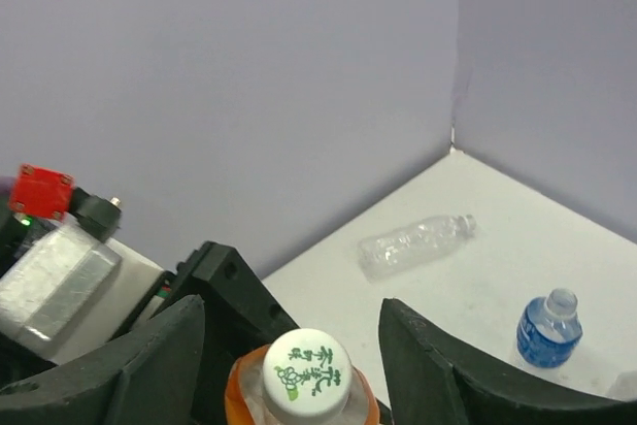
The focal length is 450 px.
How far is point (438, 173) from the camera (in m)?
0.933
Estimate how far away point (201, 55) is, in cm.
55.1
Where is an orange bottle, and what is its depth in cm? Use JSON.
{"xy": [300, 402], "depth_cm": 13.8}
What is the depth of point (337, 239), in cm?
86.7
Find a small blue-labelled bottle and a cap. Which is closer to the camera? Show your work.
Small blue-labelled bottle: pixel (548, 327), depth ≈ 48.8 cm
Cap: pixel (306, 361), depth ≈ 14.4 cm
Comparison: 14.4 < 48.8
Closer: cap
